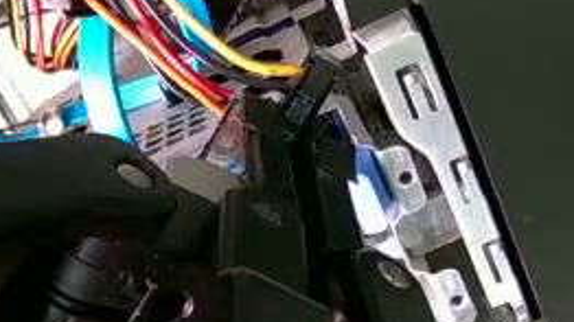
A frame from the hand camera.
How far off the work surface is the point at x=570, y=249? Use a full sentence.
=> Relative to the work surface, the height of the point at x=570, y=249 is 17.3 cm.
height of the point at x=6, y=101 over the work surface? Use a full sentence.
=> Relative to the work surface, the height of the point at x=6, y=101 is 0.0 cm.
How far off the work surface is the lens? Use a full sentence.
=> The lens's height over the work surface is 34.1 cm.
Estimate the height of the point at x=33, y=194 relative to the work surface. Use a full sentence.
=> Measured up from the work surface, the point at x=33, y=194 is at 25.0 cm.
